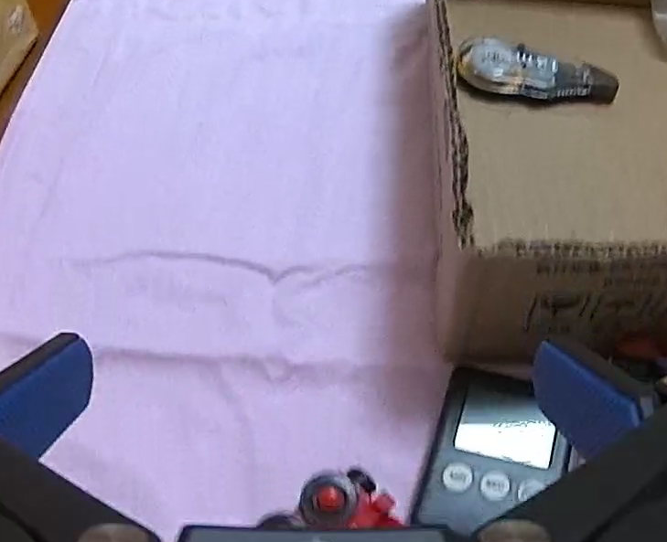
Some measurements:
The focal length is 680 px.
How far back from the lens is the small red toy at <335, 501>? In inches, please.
Estimated at 8.3 inches.
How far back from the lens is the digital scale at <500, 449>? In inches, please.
Estimated at 9.5 inches.
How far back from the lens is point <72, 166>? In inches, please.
Estimated at 13.0 inches.
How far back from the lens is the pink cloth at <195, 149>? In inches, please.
Estimated at 13.2 inches.
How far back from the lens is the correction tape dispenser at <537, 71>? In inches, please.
Estimated at 13.0 inches.
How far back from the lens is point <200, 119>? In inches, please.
Estimated at 13.7 inches.
